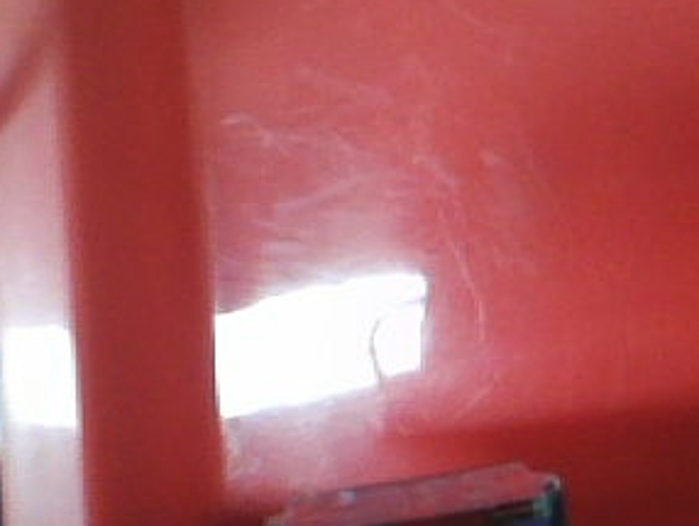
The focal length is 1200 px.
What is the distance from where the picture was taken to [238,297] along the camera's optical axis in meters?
0.20

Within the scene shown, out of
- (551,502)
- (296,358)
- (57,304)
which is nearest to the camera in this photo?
(551,502)

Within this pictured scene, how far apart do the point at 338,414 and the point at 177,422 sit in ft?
0.09

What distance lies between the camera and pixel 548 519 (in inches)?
4.53

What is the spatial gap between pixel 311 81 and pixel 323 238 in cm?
2.6

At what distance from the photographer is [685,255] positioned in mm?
195

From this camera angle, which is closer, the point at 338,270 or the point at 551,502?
the point at 551,502

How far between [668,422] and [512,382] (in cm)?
2.7

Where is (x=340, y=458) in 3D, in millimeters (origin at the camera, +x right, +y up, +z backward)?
(-1, -33, -200)

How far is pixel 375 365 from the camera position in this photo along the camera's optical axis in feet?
0.66

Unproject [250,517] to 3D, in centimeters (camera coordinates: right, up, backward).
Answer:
(-1.7, -4.2, -20.1)

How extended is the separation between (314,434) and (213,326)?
0.02 m

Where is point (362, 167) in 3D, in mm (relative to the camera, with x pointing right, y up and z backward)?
(2, 16, -202)

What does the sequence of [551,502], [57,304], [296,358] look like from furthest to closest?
[296,358]
[57,304]
[551,502]

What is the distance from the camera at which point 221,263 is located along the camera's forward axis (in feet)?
0.67

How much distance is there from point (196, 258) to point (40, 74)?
0.124 feet

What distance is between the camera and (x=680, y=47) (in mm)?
196

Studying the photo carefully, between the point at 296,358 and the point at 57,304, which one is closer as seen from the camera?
the point at 57,304

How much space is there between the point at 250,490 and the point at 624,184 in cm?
8.0

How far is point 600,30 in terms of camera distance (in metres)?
0.20

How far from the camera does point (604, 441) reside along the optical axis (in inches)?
7.70

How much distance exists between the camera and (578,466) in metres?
0.20
